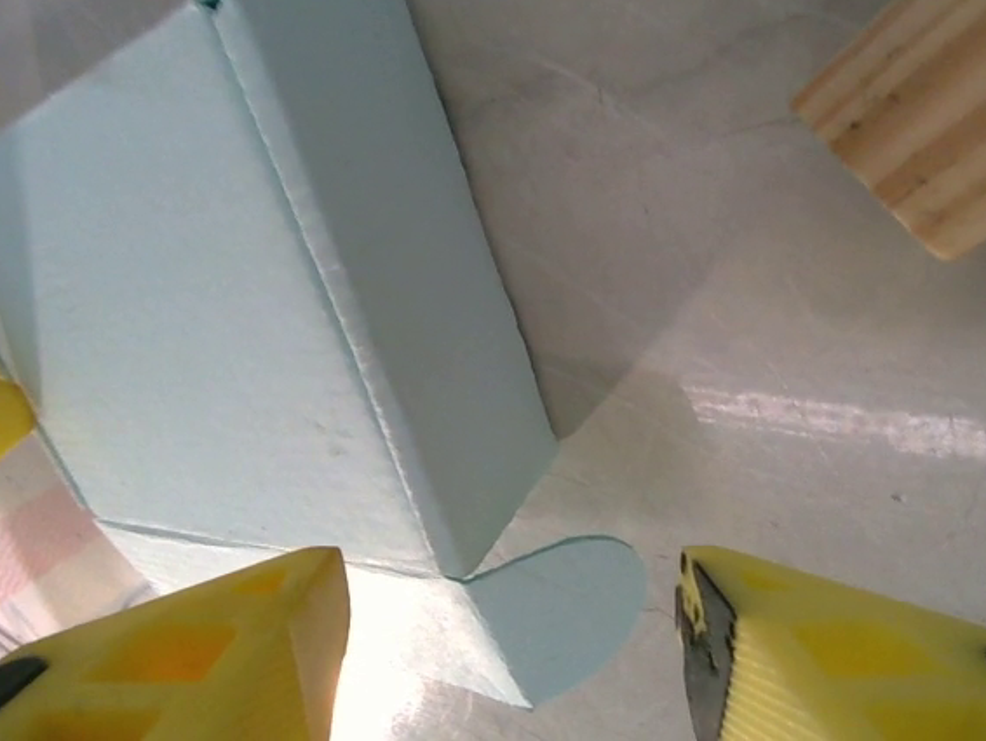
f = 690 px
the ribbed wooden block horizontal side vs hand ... right
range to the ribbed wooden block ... 79mm
